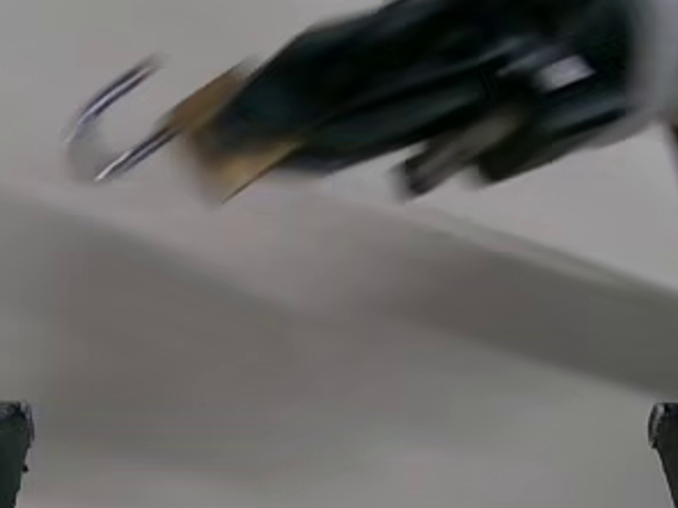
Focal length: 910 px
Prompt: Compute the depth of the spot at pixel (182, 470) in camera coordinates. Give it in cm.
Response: ~21.7 centimetres

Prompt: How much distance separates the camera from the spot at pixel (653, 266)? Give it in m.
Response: ~0.386 metres

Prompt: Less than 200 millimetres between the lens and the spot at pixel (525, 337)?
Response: no

